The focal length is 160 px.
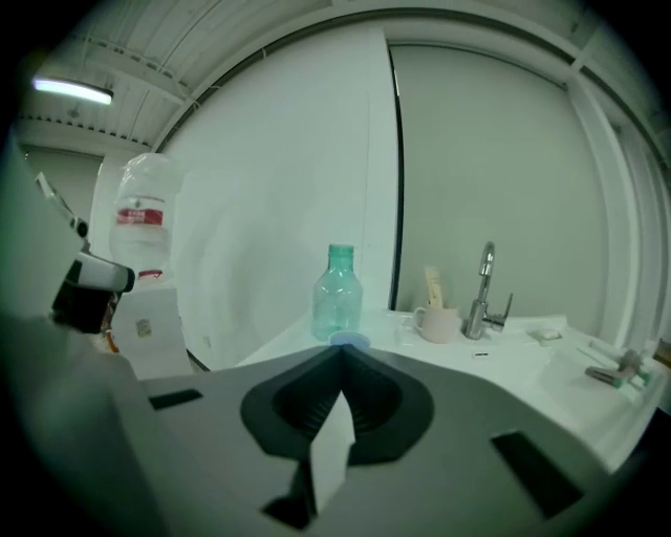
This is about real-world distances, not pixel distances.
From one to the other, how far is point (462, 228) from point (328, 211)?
51.0 centimetres

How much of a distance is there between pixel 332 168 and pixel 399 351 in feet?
1.947

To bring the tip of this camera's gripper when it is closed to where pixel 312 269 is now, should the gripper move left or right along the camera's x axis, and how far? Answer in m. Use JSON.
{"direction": "left", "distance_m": 0.081}

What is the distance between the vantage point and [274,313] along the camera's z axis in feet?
1.992

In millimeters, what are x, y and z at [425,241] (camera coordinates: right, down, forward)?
(325, -92, 544)

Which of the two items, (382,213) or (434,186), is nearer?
(382,213)

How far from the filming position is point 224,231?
0.694m

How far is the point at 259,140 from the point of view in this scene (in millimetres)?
607

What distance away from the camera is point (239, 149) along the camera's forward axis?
0.656m

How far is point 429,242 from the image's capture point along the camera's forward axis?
21.26 inches

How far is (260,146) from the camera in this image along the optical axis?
23.79 inches

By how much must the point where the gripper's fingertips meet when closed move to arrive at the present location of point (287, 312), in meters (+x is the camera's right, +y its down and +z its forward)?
(-0.190, 0.125, 0.478)

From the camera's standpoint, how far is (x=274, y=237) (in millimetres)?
588

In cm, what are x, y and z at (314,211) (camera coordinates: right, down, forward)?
(-8.5, -19.2, 52.9)

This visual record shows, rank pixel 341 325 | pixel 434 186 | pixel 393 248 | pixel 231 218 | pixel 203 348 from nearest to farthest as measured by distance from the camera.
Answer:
pixel 341 325
pixel 393 248
pixel 434 186
pixel 231 218
pixel 203 348

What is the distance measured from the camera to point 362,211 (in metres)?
0.477

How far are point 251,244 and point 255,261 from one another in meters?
0.078

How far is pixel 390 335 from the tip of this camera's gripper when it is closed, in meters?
0.366

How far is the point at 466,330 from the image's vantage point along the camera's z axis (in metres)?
0.360

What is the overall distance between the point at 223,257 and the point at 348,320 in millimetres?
717

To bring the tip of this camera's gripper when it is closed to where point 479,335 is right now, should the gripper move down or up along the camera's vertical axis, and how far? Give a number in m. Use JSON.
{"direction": "down", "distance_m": 0.140}

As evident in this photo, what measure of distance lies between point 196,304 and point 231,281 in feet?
1.614

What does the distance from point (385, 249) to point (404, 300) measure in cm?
23.6

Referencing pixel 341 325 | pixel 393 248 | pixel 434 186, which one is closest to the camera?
pixel 341 325

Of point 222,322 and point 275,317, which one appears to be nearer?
point 275,317

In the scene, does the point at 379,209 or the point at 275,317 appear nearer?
the point at 379,209

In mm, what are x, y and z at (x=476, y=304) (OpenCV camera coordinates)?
(375, 104, 341)
